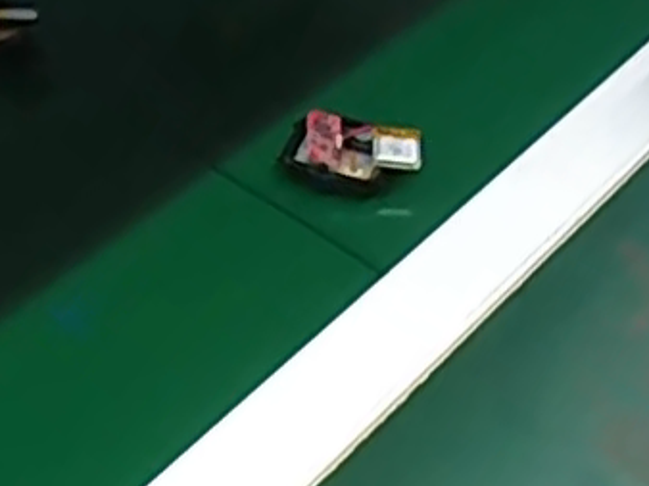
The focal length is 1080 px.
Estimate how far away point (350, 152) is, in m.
0.441
